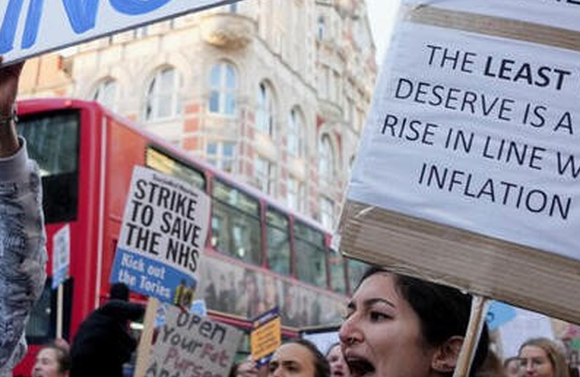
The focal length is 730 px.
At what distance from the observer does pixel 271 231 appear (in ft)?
41.7

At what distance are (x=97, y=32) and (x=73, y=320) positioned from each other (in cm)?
702

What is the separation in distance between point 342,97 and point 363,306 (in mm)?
42173

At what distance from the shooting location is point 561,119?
1.94 meters

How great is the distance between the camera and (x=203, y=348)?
4.40 m

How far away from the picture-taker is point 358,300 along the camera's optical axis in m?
2.01

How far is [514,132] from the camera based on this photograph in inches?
76.7

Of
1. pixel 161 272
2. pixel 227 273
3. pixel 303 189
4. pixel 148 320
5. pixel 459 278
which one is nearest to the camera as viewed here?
pixel 459 278

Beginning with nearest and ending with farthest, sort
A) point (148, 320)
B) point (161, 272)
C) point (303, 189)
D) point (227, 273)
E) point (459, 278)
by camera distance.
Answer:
point (459, 278), point (148, 320), point (161, 272), point (227, 273), point (303, 189)

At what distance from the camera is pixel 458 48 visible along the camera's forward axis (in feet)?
6.73

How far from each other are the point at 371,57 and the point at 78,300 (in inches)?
1803

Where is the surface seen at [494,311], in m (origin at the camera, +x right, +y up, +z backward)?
(2.31, -1.39, -8.55)

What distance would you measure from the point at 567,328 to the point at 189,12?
46.8 feet

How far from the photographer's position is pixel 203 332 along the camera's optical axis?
175 inches

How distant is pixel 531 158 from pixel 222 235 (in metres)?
9.52

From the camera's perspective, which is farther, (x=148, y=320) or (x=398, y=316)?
(x=148, y=320)

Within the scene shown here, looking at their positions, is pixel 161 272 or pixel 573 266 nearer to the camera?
pixel 573 266

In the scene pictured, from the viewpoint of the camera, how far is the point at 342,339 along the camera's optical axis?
6.39ft

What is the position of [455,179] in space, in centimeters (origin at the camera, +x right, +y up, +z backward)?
(43, 3, -193)

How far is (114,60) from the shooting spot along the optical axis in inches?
1293

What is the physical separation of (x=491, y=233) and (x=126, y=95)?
31.5m

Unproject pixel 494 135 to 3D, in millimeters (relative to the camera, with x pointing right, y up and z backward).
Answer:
(534, 142, -1951)

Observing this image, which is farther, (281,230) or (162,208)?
(281,230)
